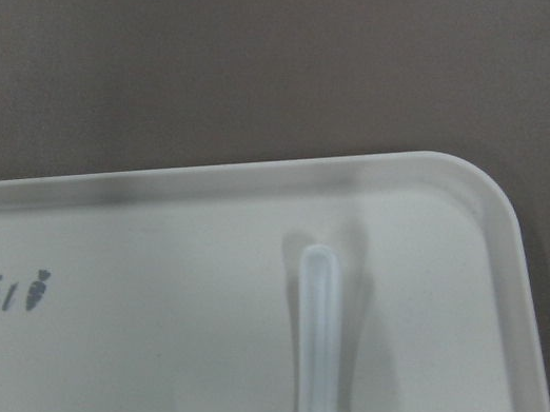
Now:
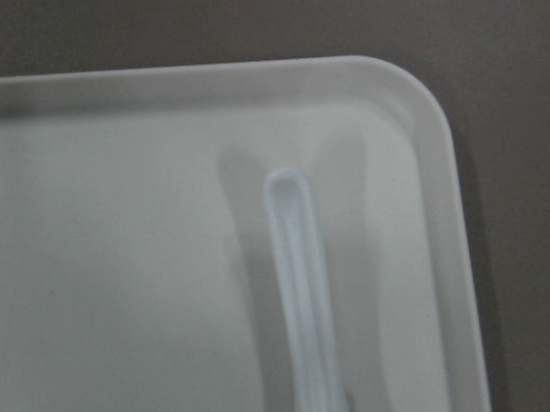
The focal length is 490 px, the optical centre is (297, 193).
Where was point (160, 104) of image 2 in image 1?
[238, 193]
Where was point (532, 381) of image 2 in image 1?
out of view
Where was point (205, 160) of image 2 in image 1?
[278, 246]
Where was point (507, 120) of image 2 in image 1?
out of view
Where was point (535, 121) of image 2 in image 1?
out of view
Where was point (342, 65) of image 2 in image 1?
[409, 157]
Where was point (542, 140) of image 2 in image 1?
out of view
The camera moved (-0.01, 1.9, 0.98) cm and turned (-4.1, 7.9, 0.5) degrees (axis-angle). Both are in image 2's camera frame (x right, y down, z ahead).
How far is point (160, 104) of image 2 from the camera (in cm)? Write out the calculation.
Same point in image 1: (238, 193)
Lens distortion: small
Without the rotation = (238, 193) rotated by (4.1, -7.9, -0.5) degrees = (167, 158)
Shift in y = 158 - 104 = 54 px
Pixels from centre = 158 - 193 = -35 px
Depth = (focal length * move down - pixels from centre * move ahead) / shift = (490 * 1.9 - (-35) * 0.98) / 54 = (931 - (-34.3)) / 54 = 965.3 / 54 = 17.9 cm
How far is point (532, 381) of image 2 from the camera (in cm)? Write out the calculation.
Same point in image 1: out of view, so can't triangulate
Depth: about 17.1 cm
